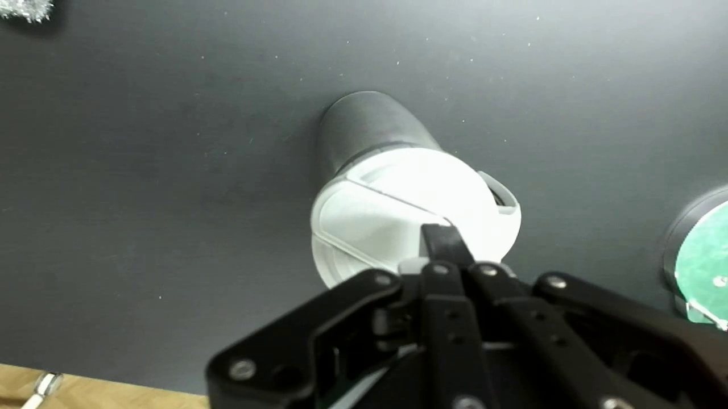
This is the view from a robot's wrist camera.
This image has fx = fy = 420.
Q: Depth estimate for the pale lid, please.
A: 18 centimeters.
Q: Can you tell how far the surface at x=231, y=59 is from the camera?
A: 38 centimeters.
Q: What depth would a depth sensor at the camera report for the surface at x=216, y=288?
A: 46 centimeters.
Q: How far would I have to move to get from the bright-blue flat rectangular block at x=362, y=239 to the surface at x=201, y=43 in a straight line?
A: Not visible.
